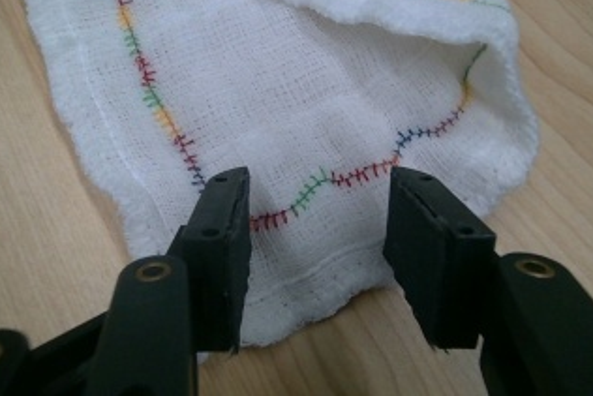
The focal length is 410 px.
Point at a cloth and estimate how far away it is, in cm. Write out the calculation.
Location: (308, 62)
Endpoints: (76, 145), (535, 145)
Span in the image = 535 - 76 = 459 px
Physical span: about 13.7 cm
Depth = focal length * physical span / span in the image = 410 * 13.7 / 459 = 12.2 cm
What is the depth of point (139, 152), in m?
0.119
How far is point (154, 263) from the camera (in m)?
0.066
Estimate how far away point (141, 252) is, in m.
0.108
